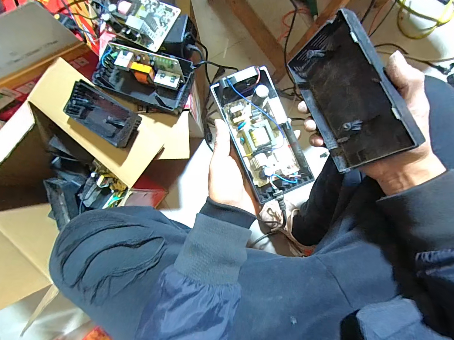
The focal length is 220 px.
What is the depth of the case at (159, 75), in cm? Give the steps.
Opposite edges: (98, 64), (190, 92)
Physical span ≈ 22.9 cm
Span in the image = √((190 − 98)² + (92 − 64)²) = 96 px
Distance from the camera = focal length × physical span ÷ span in the image = 220 × 22.9 ÷ 96 = 52.5 cm
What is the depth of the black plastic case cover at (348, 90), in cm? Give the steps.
Opposite edges: (338, 10), (412, 148)
Physical span ≈ 18.6 cm
Span in the image = √((412 − 338)² + (148 − 10)²) = 157 px
Distance from the camera = focal length × physical span ÷ span in the image = 220 × 18.6 ÷ 157 = 26.1 cm
